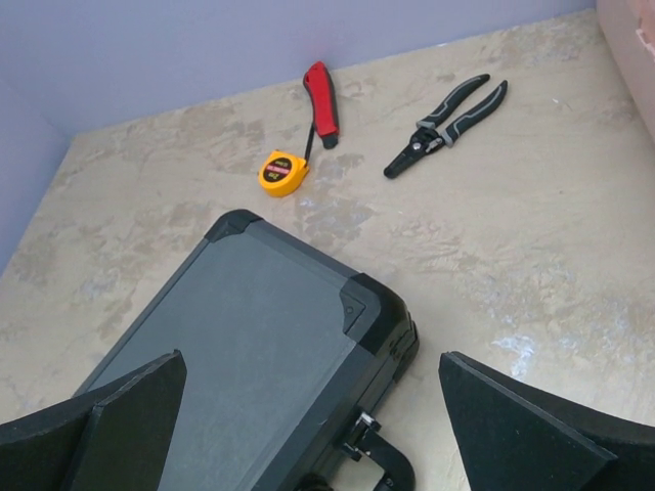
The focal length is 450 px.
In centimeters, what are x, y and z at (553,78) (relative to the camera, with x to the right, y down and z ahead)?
(25.5, -18.9, 50.6)

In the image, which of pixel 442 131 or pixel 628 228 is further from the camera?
pixel 442 131

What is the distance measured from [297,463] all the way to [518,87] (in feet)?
1.523

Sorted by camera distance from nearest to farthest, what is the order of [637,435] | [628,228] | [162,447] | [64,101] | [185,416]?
[637,435] < [162,447] < [185,416] < [628,228] < [64,101]

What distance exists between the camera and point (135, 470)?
4.01 inches

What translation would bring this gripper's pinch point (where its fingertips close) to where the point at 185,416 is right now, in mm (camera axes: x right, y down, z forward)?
(-104, 94, 190)

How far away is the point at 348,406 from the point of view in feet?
1.070

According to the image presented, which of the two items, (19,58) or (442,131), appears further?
(19,58)

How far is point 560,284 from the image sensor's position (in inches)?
15.19

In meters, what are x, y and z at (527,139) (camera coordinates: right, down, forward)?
(0.213, -0.113, 0.476)

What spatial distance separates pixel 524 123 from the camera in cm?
48.8

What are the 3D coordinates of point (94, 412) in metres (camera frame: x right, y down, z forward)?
(-0.046, 0.033, 0.085)

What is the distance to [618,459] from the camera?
63mm

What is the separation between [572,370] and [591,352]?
0.021 meters

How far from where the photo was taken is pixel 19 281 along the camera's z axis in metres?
0.679

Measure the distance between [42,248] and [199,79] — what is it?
371 mm

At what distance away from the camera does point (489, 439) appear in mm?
107

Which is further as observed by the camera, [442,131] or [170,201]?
[170,201]

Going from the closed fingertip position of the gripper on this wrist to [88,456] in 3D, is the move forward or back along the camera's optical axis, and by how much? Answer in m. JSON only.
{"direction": "back", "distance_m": 0.065}

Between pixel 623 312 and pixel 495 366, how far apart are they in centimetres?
10.9

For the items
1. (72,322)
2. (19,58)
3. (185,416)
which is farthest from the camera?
(19,58)

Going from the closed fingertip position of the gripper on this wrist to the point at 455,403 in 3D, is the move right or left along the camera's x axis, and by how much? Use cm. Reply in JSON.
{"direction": "right", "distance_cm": 4.3}

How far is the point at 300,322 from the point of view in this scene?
34.2cm

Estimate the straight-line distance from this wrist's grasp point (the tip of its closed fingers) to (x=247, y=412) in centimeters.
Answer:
20.1

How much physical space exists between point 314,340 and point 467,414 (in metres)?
0.215

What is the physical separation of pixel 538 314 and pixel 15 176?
847 mm

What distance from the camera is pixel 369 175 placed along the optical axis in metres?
0.529
